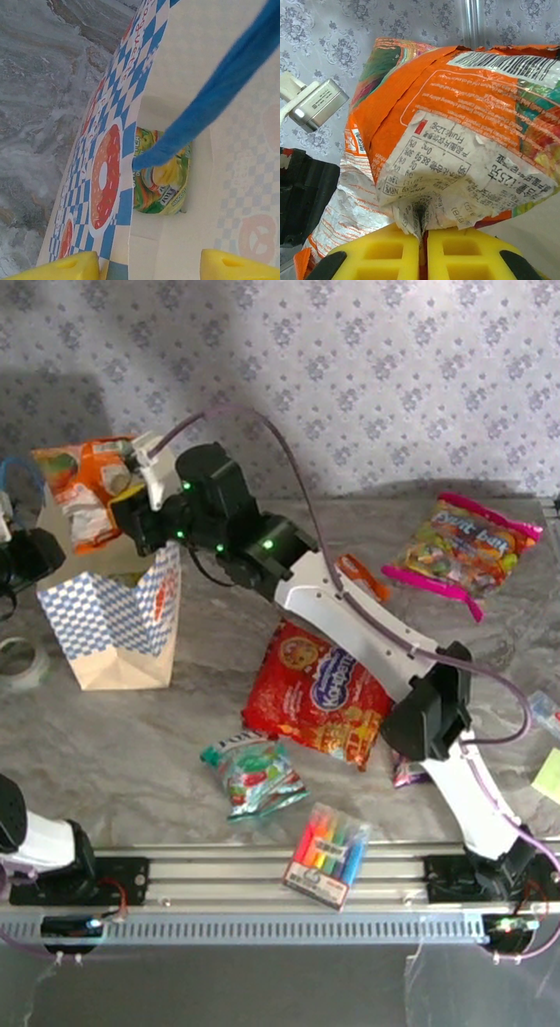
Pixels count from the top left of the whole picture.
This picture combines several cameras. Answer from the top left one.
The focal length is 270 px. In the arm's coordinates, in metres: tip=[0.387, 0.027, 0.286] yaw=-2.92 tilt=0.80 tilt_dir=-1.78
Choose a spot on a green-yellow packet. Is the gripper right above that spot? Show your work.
Green-yellow packet: at (162, 174)
Going straight down, the gripper lands at: (62, 243)
Error right in the picture ~ 0.122 m
Error up in the picture ~ 0.091 m
Picture right, in the arm's axes = (cos(yaw), sin(yaw)) = (cos(-2.92), sin(-2.92)) = (-0.976, -0.220)
Picture up, in the arm's axes = (-sin(yaw), cos(yaw)) = (0.220, -0.976)
Move = error right * picture right + error up * picture up = 0.122 * (-0.976, -0.220) + 0.091 * (0.220, -0.976) = (-0.099, -0.116) m
Goal = tip + move = (0.387, 0.027) + (-0.099, -0.116) = (0.288, -0.089) m
Distance to move = sqrt((-0.099)**2 + (-0.116)**2) = 0.153 m
Lined up (within 0.02 m)? 0.153 >= 0.02, so no
